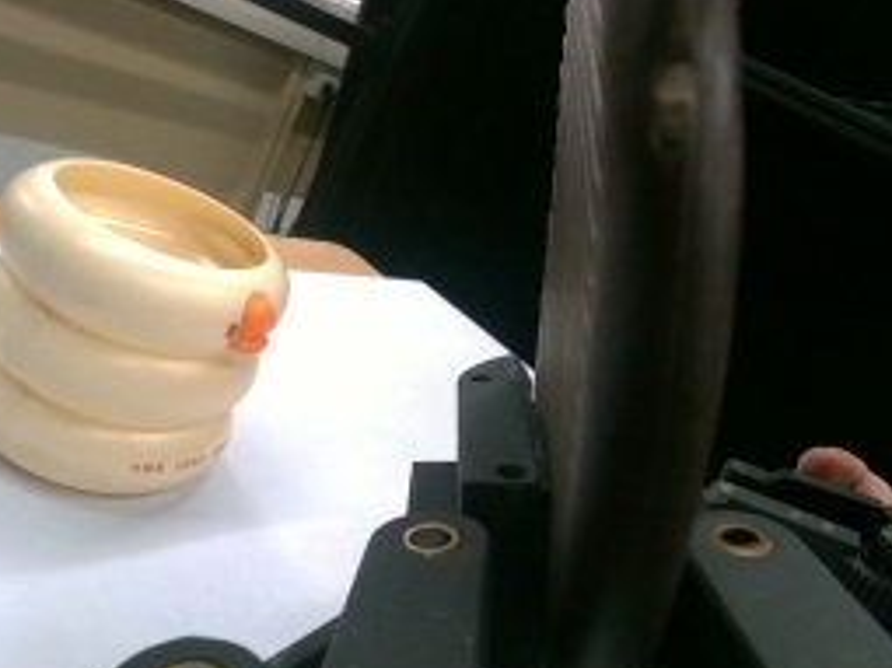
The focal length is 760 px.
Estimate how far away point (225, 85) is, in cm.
169.4
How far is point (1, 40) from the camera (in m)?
1.349
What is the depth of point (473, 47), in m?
1.439
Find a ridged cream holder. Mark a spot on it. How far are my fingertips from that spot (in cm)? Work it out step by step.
Where the fingertips would meet: pixel (525, 463), depth: about 11.4 cm
Ridged cream holder: pixel (134, 278), depth: about 24.2 cm
Forward = object depth - fingertip depth = 24.2 - 11.4 = 12.8 cm
Right of the fingertips: about -11.4 cm
Down from the fingertips: about -5.1 cm
Distance = sqrt(forward^2 + right^2 + down^2) = sqrt(12.8^2 + (-11.4)^2 + (-5.1)^2) = 17.9 cm
